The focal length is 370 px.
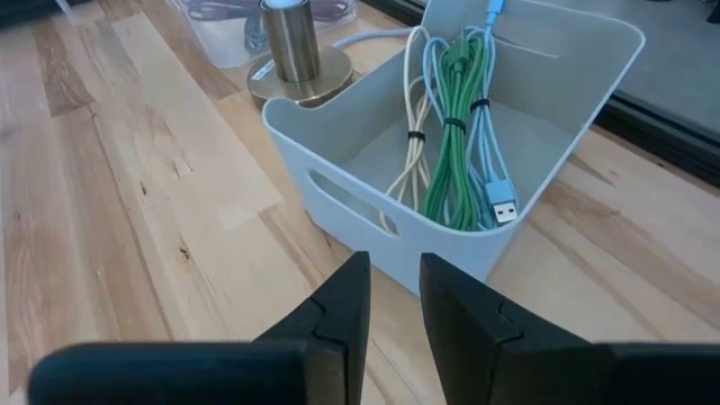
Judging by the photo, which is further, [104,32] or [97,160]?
[104,32]

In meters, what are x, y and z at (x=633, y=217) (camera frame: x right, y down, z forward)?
(0.170, 0.008, 0.227)

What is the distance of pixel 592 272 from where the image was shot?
0.678ft

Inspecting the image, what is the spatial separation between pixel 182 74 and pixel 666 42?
2.324 metres

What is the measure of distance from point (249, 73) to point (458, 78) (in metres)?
0.191

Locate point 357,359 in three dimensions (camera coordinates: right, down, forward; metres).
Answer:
(-0.001, 0.031, 0.073)

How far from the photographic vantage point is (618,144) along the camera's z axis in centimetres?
26.6

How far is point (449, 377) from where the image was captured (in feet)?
0.268

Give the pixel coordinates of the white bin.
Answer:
(338, 169)

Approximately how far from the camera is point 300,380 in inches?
1.45

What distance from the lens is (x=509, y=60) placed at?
27.3cm

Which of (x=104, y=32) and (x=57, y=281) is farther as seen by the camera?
(x=104, y=32)

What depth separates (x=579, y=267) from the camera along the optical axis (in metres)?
0.209

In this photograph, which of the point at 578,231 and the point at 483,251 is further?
the point at 578,231

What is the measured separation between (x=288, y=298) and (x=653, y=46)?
2.318 meters

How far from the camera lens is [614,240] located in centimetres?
21.9

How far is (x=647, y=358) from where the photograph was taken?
3.6 centimetres

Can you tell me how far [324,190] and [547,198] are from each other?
14.6 cm
